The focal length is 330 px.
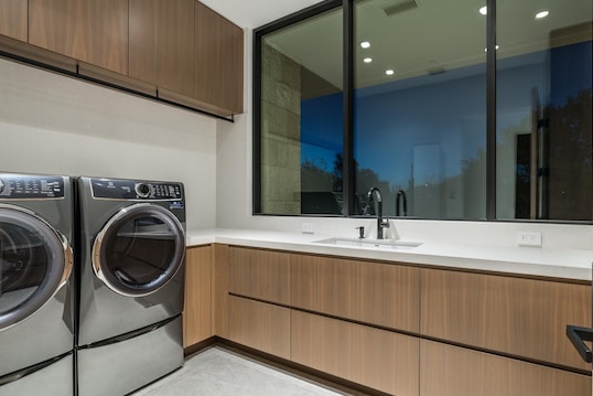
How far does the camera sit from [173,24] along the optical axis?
2.51 metres

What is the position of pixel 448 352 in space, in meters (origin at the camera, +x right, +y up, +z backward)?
(0.74, -0.76, -1.57)

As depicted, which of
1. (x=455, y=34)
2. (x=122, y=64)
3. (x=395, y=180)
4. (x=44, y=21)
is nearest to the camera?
(x=44, y=21)

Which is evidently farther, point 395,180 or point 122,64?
point 395,180

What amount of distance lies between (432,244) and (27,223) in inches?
84.9

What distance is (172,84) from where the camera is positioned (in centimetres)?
251

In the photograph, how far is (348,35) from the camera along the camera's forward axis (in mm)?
2705

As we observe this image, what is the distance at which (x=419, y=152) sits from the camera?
332 cm

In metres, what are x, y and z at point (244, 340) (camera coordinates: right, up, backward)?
(-0.38, -1.03, -2.39)

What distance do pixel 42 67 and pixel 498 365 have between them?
3.01m

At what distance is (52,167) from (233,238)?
127 cm

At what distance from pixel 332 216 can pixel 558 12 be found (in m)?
2.13

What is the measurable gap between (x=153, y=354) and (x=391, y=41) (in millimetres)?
3117

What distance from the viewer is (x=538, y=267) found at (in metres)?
1.35

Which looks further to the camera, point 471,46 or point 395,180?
point 395,180

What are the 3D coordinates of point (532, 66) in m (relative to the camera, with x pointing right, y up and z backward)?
(1.77, 0.98, -2.38)

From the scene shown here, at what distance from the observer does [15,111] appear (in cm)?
210

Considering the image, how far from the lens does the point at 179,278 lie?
7.24ft

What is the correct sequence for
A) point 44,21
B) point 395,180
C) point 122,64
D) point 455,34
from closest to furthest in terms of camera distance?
1. point 44,21
2. point 122,64
3. point 455,34
4. point 395,180

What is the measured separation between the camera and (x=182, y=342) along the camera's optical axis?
2287 mm

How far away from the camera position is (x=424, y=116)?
3403 millimetres

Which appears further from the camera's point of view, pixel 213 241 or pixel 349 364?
pixel 213 241

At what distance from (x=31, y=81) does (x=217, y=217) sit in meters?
1.79
